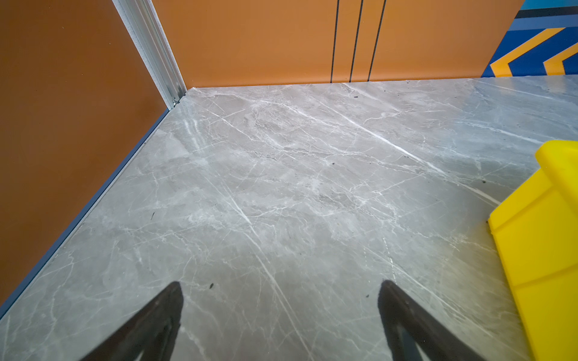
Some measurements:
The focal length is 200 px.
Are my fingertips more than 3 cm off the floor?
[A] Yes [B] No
A
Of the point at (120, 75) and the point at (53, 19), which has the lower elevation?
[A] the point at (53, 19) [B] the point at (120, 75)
B
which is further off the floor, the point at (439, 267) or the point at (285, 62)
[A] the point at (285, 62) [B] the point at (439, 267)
A
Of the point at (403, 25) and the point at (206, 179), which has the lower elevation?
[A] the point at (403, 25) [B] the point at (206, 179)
B
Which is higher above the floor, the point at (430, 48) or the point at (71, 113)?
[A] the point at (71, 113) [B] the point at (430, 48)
A
